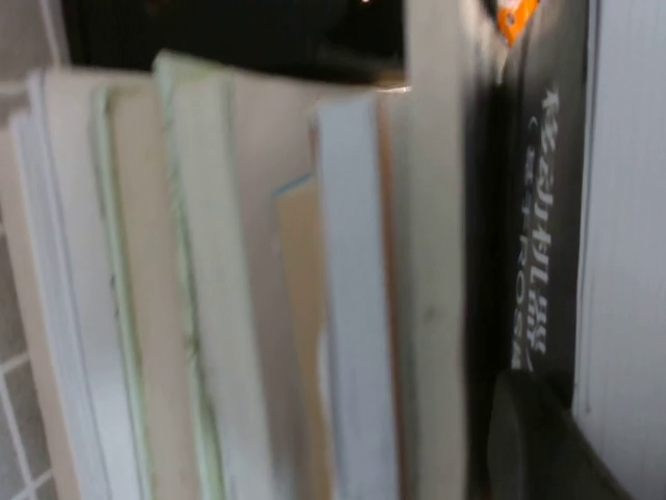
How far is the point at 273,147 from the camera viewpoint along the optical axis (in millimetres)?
178

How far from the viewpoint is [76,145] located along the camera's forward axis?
16.0cm

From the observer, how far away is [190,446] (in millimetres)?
179

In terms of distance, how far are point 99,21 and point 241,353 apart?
0.469ft

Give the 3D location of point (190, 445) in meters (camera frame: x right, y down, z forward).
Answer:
(-0.039, 0.053, 0.179)

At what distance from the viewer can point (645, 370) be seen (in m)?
0.091

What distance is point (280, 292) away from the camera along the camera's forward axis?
0.180 meters

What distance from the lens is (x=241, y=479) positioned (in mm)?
178

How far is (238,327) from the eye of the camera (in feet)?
0.550

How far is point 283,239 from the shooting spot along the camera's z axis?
18.1 cm

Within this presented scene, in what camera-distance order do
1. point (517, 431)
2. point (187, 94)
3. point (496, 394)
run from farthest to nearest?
point (187, 94)
point (496, 394)
point (517, 431)

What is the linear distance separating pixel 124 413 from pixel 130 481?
0.070ft

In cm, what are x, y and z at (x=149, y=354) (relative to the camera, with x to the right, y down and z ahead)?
(-5.0, 2.7, 17.6)

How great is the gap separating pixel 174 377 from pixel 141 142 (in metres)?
0.065

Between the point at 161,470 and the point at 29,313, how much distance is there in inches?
2.44

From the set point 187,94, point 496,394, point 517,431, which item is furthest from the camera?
point 187,94

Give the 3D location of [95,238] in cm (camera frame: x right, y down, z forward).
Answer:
(-6.1, -0.5, 16.6)

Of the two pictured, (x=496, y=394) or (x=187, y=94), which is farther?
(x=187, y=94)

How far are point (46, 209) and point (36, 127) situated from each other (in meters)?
0.020

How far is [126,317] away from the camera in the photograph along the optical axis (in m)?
0.172

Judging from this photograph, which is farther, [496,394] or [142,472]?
[142,472]

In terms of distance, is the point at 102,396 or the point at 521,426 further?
the point at 102,396

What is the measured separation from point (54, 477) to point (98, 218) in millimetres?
96
